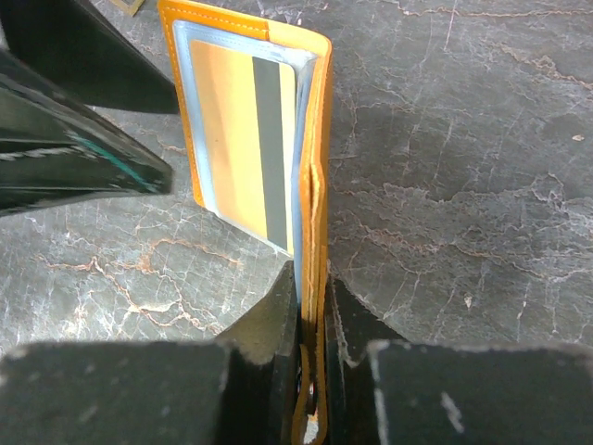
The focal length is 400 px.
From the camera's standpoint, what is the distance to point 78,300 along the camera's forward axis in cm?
26.6

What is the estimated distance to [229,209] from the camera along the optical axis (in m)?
0.20

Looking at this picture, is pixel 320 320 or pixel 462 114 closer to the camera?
pixel 320 320

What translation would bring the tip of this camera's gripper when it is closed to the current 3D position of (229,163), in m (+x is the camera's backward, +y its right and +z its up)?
(-0.028, -0.035, 0.043)

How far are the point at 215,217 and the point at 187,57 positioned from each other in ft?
0.29

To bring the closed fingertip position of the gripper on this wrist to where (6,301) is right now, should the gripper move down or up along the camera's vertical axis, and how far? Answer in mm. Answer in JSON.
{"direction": "down", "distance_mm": 41}

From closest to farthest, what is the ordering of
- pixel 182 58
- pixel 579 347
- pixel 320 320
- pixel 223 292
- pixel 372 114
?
pixel 320 320 < pixel 579 347 < pixel 182 58 < pixel 372 114 < pixel 223 292

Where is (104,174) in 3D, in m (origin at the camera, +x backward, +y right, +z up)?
(-0.159, -0.074, 0.018)

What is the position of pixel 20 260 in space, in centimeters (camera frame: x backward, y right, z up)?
(-30.2, -20.2, -2.8)

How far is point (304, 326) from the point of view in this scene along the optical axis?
0.09 meters

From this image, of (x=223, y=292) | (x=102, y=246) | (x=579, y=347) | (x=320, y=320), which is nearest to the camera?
(x=320, y=320)

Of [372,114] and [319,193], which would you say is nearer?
[319,193]

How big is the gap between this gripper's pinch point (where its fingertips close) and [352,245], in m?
0.04

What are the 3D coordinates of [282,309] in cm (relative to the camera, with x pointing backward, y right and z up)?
(-9.6, -0.3, -2.1)

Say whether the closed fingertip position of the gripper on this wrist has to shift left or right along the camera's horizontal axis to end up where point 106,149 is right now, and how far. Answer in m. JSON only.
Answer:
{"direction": "left", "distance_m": 0.076}

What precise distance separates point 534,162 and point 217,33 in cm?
13.0

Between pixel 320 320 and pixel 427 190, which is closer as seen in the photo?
pixel 320 320

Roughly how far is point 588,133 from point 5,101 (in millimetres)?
205

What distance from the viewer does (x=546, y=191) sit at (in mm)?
149

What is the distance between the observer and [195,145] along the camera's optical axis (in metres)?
0.19

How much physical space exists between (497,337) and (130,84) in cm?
20.7

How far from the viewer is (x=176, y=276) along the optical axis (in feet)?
0.76

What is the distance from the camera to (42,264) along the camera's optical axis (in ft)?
0.95

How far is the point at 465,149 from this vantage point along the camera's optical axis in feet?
0.54

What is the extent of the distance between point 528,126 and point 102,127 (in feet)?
0.54

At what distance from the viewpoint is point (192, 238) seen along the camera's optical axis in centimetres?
22.8

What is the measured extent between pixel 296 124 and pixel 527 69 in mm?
101
